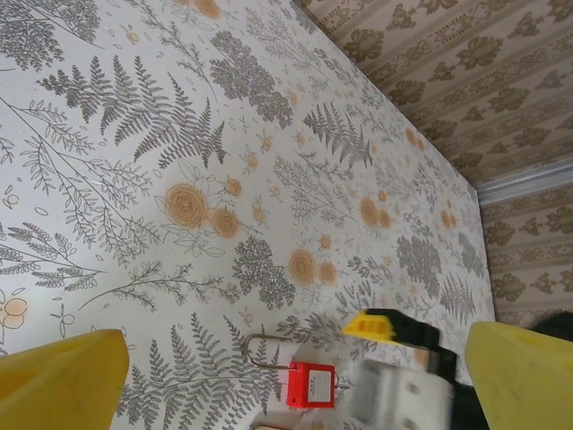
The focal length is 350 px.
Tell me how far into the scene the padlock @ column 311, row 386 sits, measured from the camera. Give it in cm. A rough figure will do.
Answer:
32 centimetres or so.
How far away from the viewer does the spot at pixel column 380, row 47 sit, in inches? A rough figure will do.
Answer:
I'd say 24 inches.
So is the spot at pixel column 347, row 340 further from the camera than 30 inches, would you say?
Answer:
No.
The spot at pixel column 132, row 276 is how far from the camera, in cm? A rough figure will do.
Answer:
26 centimetres, roughly.
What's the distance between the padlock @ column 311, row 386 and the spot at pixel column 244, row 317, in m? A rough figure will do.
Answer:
My estimate is 0.09 metres.
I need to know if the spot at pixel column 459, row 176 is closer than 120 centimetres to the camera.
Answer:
Yes.
